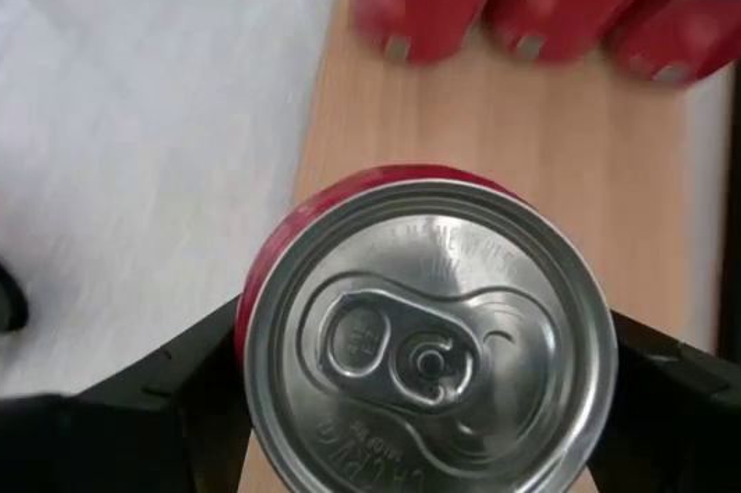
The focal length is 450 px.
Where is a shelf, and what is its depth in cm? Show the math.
Position in the image: (500, 124)
Endpoints: (317, 82), (684, 212)
Apparent size = √((684 - 317)² + (212 - 82)²) = 389 px
Real size ≈ 19.7 cm
Depth = focal length · real size / apparent size = 450 · 19.7 / 389 = 22.8 cm
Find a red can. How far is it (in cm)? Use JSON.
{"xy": [429, 366], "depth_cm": 7.2}
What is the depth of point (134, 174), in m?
0.260
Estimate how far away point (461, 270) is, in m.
0.074
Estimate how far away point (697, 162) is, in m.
0.285
